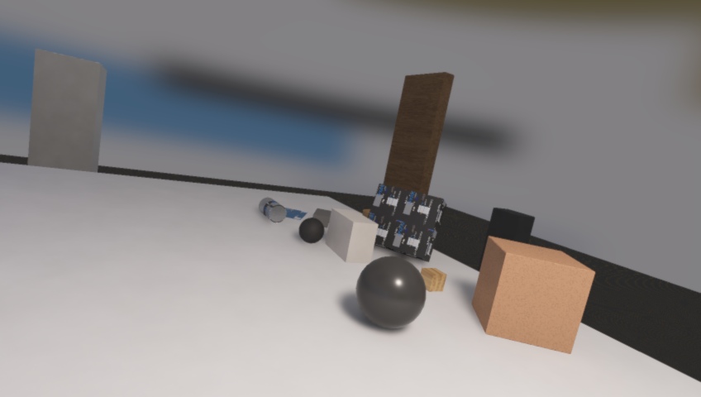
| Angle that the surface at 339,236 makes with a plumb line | 0° |
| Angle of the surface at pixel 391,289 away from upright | 24° |
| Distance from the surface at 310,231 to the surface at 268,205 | 14.7 cm |
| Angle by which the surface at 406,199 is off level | 71° |
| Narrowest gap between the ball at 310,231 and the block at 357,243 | 0.7 cm |
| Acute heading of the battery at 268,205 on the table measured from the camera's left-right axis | 60° |
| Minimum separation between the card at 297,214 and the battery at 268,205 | 0.6 cm |
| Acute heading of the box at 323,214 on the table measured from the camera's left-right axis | 89° |
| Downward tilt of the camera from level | 8° |
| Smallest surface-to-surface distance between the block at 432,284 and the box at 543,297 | 4.0 cm |
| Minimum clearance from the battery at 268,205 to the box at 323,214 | 5.2 cm |
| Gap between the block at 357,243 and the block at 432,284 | 7.9 cm |
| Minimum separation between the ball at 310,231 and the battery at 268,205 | 9.0 cm |
